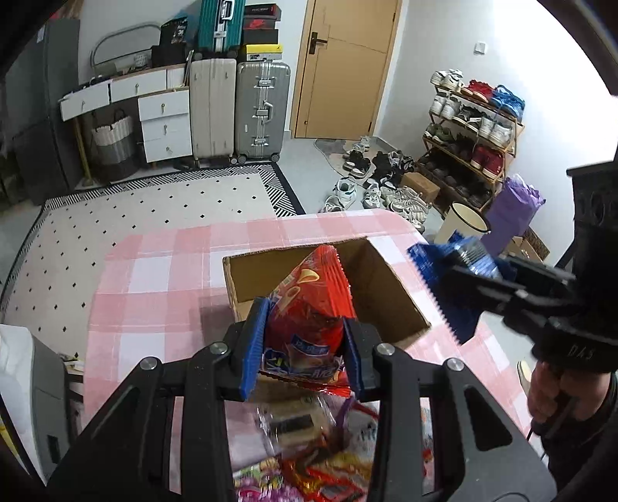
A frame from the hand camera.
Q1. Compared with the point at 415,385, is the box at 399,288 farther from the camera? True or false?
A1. true

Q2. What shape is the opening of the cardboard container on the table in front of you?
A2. It is rectangular.

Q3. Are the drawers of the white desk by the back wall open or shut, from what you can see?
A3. The drawers look shut.

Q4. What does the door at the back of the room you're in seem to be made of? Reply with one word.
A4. Wood

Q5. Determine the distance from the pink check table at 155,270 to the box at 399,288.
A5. 0.397 m

